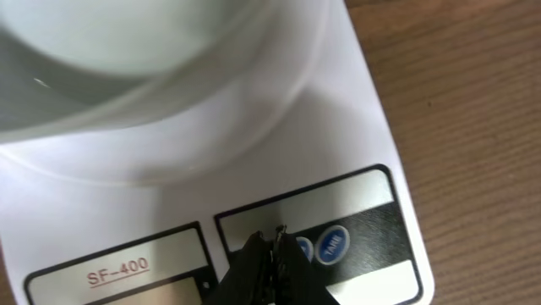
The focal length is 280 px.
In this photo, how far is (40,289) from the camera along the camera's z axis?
9.9cm

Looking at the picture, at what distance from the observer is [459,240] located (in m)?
0.121

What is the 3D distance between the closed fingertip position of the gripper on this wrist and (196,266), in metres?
0.030

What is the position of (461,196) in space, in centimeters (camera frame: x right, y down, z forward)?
(8.5, 2.0, 12.3)

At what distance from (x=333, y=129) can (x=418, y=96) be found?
5.3 centimetres

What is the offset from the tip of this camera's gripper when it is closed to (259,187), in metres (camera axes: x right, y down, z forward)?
(-0.004, -0.021, 0.007)

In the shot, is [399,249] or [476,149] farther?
[476,149]

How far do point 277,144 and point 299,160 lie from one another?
1.0 centimetres

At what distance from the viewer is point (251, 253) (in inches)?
2.98

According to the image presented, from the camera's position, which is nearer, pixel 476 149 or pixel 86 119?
pixel 86 119

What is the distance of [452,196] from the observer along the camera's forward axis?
0.123 meters

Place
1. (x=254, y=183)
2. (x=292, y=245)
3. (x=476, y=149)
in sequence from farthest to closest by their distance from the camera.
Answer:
(x=476, y=149), (x=254, y=183), (x=292, y=245)

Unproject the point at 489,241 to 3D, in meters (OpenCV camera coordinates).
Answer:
(0.096, 0.039, 0.121)

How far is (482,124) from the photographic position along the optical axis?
0.126 meters

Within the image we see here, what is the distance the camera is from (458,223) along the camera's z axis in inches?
4.79

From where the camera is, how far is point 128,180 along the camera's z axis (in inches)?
3.84

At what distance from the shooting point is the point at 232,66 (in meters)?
0.100

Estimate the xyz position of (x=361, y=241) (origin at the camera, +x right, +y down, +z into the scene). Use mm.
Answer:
(33, 33, 103)

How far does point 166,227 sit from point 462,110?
138mm

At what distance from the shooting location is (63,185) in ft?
0.331

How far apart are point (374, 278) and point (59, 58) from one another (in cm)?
14.1

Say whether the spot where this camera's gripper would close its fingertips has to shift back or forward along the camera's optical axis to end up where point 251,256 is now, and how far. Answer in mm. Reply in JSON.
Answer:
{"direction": "back", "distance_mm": 21}

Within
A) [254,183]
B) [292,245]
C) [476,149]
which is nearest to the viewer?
[292,245]

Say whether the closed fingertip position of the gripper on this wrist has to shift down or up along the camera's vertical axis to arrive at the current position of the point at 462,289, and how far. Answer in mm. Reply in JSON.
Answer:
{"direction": "down", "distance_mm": 26}

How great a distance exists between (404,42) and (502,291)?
0.119 m

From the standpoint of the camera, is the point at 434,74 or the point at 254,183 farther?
the point at 434,74

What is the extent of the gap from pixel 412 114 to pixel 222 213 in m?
0.095
